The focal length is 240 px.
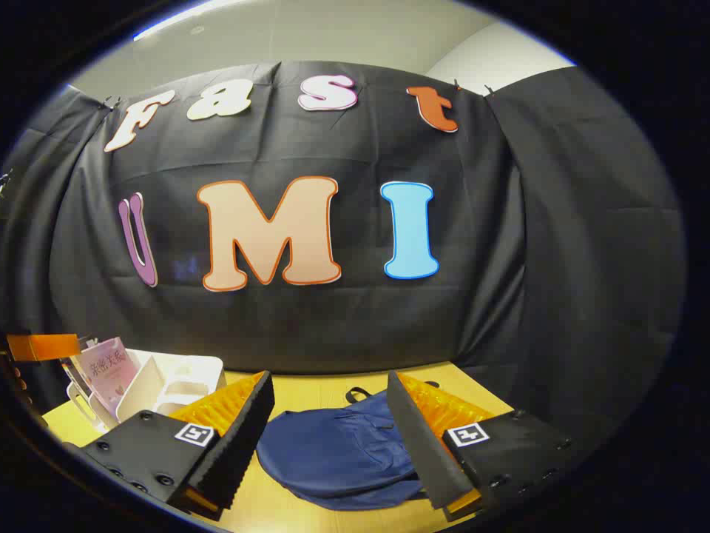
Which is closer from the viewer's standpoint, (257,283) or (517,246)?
(257,283)

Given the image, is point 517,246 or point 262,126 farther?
point 517,246

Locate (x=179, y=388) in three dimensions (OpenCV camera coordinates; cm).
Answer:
(-30.3, 24.2, 27.9)

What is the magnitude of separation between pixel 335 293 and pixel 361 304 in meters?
0.08

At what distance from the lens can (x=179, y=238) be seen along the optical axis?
1.686ft

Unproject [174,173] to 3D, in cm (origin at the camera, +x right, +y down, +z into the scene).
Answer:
(-49.5, -30.4, 47.6)

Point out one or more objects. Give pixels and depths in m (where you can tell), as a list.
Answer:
- counter (319, 392): 0.562 m
- blue schoolbag (334, 451)

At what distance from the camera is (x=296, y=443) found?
0.31 meters

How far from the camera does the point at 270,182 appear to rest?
0.56 m

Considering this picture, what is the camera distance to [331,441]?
33.0cm

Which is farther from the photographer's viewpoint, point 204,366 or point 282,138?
point 282,138

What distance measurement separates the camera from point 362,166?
0.62 metres

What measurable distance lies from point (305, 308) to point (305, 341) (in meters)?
0.11

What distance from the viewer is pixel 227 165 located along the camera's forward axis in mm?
528

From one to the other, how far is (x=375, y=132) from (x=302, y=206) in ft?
1.17

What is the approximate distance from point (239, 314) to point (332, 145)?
0.59 m

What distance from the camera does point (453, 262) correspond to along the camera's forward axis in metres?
0.70

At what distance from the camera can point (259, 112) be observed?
0.53 metres
